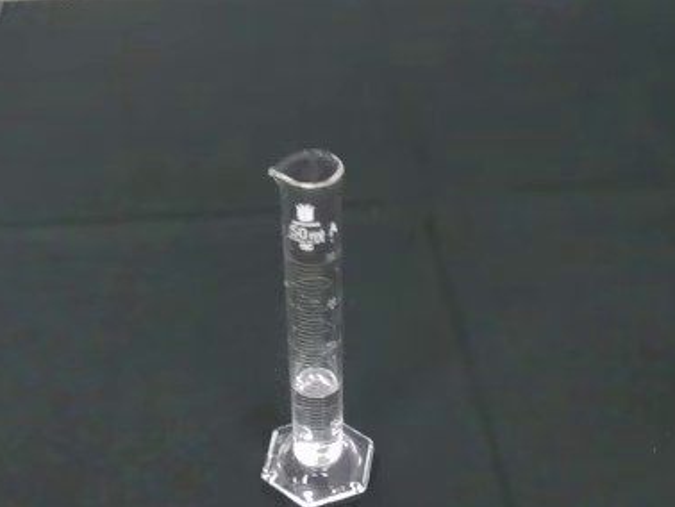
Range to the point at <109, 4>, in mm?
995 millimeters.

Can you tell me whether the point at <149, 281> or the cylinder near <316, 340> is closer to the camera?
The cylinder near <316, 340>.

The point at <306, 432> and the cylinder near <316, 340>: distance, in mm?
67 millimeters.

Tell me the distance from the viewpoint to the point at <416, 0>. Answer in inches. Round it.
39 inches.

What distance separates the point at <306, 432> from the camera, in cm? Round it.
55 centimeters.

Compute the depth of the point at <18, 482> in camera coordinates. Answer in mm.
579 millimeters.

